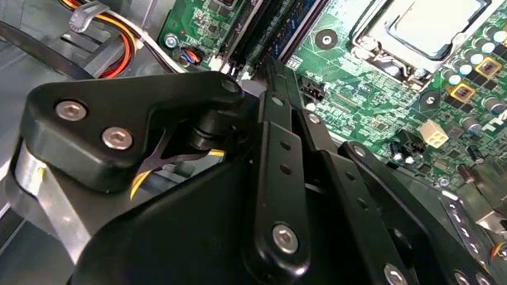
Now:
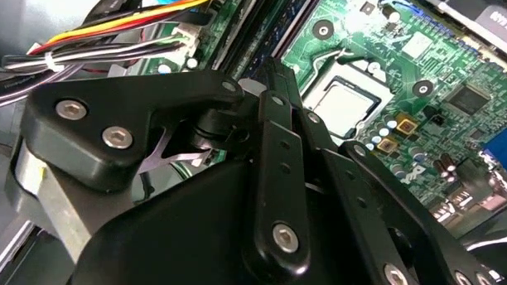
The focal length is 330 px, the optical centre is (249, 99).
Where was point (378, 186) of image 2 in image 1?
on the gripper
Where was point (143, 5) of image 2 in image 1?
out of view
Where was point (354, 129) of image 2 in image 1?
[449, 45]
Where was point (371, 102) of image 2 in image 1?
[478, 5]
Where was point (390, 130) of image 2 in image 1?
[496, 45]
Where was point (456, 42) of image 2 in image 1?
out of view
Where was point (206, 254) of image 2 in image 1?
on the gripper
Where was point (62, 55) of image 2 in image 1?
out of view
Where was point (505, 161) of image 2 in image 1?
out of view
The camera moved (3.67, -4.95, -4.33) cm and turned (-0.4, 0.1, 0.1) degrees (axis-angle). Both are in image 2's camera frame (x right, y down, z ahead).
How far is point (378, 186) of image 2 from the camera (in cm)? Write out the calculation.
Same point in image 1: it moves with the camera, so can't triangulate
Depth by eye: about 11.0 cm
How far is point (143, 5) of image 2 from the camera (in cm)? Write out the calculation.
Same point in image 1: out of view, so can't triangulate
Depth by eye: about 14.5 cm
